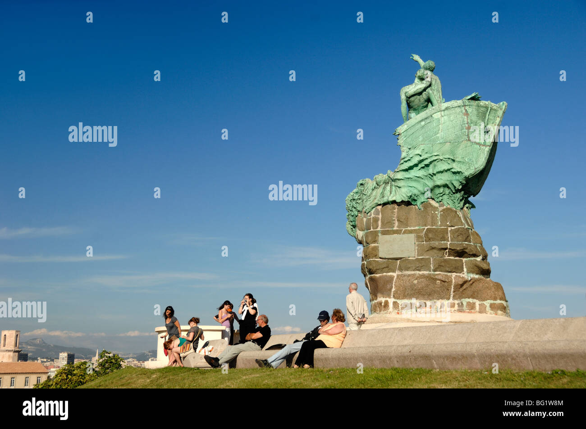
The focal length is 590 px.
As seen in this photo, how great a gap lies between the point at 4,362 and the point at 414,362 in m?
67.6

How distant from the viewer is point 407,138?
59.3ft

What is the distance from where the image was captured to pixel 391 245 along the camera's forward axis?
55.3ft

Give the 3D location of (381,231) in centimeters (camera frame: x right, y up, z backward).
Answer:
(259, -49, -1722)

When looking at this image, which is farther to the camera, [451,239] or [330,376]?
[451,239]

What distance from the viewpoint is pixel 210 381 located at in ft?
34.7

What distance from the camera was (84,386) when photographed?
46.7 feet

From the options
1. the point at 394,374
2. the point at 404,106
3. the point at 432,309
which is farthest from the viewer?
the point at 404,106

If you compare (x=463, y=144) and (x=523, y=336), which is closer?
(x=523, y=336)

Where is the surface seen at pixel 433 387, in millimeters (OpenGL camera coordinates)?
(1797, -2215, -7508)

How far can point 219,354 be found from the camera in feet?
44.9

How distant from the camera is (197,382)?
1087 centimetres

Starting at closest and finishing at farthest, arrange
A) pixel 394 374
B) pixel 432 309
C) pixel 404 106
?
pixel 394 374 → pixel 432 309 → pixel 404 106

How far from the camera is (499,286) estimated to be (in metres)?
16.6

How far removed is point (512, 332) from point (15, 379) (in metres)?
64.2

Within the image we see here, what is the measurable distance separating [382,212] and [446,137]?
287 centimetres

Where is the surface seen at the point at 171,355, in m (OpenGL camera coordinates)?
(-2.98, -3.49, -14.46)

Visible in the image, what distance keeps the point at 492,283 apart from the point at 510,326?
7.33 m

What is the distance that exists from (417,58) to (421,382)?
13.5 m

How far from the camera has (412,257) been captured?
54.0 ft

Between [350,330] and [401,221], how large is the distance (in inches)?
218

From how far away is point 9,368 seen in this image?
62344 mm
